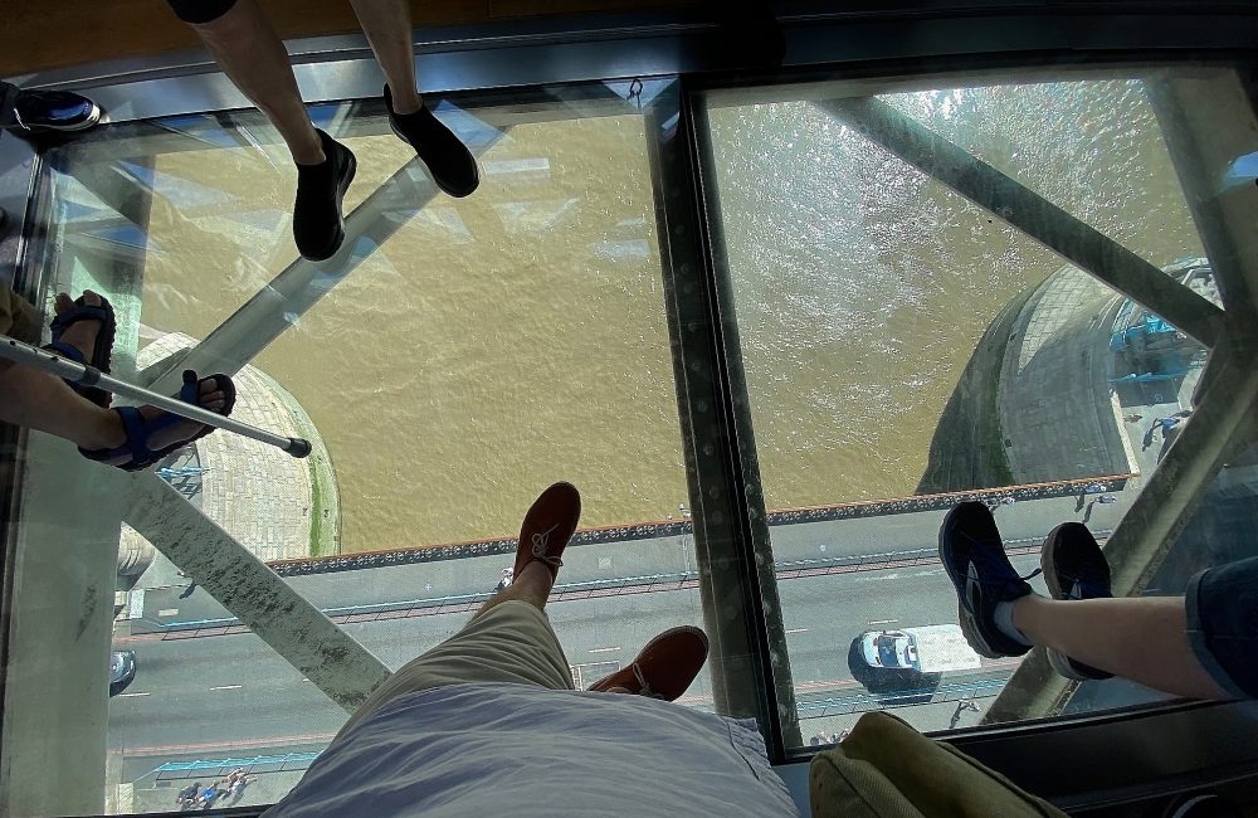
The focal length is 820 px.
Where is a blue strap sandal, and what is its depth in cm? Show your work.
Position in the image: (160, 423)
Edges: (89, 459), (232, 383)
Size in pixels = √((232 - 89)² + (459 - 383)²) = 162 px
Real size ≈ 25.4 cm
Depth = focal length × real size / size in pixels = 820 × 25.4 / 162 = 128.6 cm
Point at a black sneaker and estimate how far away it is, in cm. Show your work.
Position in the image: (1074, 582)
Edges: (1072, 522), (1078, 680)
Size in pixels = √((1078 - 1072)² + (680 - 522)²) = 158 px
Real size ≈ 25.8 cm
Depth = focal length × real size / size in pixels = 820 × 25.8 / 158 = 133.9 cm
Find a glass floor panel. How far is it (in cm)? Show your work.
Position in the image: (384, 405)
Edges: (127, 808), (610, 83)
Size in pixels = √((610 - 127)² + (808 - 83)²) = 871 px
Real size ≈ 165.3 cm
Depth = focal length × real size / size in pixels = 820 × 165.3 / 871 = 155.6 cm
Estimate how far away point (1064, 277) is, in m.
1.60
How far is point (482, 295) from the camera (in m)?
1.61
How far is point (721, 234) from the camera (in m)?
1.50
